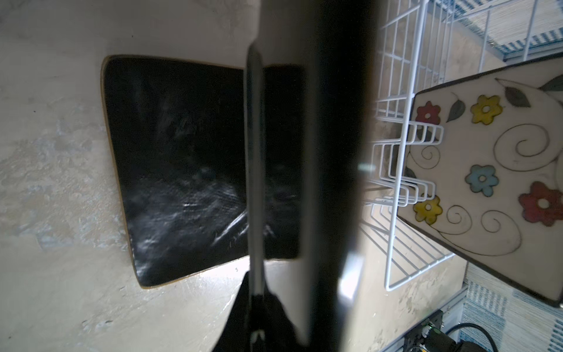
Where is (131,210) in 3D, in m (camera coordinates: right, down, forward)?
(-0.129, 0.035, 0.184)

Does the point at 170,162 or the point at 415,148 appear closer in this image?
the point at 170,162

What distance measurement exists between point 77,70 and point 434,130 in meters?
0.440

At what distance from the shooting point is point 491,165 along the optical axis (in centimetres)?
23.5

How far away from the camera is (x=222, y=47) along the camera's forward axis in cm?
21.4

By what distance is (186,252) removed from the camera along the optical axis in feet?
0.705

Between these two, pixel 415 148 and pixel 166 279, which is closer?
pixel 166 279

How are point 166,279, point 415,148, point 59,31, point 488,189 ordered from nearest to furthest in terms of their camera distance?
1. point 59,31
2. point 166,279
3. point 488,189
4. point 415,148

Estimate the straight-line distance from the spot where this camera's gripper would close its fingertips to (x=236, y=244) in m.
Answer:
0.155

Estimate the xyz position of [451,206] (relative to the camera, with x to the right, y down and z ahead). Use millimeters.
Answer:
(256, 48, 277)

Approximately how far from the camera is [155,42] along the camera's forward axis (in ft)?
0.612

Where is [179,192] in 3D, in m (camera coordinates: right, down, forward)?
(-0.093, 0.022, 0.204)

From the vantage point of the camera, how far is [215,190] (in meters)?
0.221

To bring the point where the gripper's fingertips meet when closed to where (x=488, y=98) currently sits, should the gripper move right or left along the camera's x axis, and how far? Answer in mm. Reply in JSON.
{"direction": "right", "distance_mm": 266}

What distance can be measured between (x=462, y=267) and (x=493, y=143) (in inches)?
26.78

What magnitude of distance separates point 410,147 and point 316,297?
366 mm

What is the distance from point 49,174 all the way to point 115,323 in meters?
0.155

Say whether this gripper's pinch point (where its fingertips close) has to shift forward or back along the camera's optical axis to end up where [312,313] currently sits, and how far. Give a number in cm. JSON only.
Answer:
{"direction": "back", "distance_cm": 2.6}

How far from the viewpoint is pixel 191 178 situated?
0.207 meters

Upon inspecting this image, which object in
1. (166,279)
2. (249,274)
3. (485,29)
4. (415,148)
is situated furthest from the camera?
(485,29)

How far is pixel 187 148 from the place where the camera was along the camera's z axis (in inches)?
7.89

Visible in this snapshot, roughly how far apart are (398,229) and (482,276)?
58.2cm

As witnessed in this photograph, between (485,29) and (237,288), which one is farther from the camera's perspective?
(485,29)

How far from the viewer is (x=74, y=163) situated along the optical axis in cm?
17.3

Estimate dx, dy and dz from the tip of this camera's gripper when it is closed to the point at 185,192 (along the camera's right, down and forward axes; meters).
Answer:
(-0.087, -0.029, 0.112)

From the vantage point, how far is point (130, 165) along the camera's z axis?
7.01 inches

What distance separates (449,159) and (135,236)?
40.7 cm
